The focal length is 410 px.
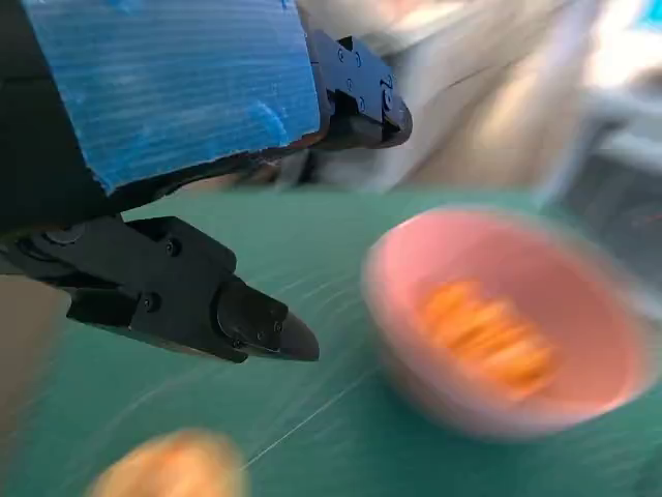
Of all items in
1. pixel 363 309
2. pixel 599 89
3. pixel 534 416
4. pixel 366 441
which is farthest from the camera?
pixel 599 89

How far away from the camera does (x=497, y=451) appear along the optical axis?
0.308 m

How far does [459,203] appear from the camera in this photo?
57.3 centimetres

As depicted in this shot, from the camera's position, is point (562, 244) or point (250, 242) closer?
point (562, 244)

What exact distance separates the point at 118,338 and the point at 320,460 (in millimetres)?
191

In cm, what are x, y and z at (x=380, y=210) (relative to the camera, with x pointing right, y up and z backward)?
(6.6, 5.3, -53.4)

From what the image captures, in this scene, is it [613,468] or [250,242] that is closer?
[613,468]

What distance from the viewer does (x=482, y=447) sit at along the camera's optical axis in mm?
309

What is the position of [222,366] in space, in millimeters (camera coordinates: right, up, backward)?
(-87, -94, -330)

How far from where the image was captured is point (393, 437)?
30.6 centimetres

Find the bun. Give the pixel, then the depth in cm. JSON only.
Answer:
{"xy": [170, 466], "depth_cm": 23.2}

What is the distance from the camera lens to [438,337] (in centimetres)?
32.1

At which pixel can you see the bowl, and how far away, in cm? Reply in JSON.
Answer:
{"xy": [507, 352], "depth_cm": 30.3}

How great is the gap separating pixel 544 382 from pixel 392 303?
137mm

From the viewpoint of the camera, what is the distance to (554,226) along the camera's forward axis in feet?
1.866

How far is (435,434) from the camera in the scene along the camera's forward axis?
312 mm

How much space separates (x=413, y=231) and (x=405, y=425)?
157 millimetres

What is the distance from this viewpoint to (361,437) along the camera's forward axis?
11.91 inches

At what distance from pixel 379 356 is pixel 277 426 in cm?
10.8

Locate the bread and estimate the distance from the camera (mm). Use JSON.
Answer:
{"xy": [486, 331], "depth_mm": 316}
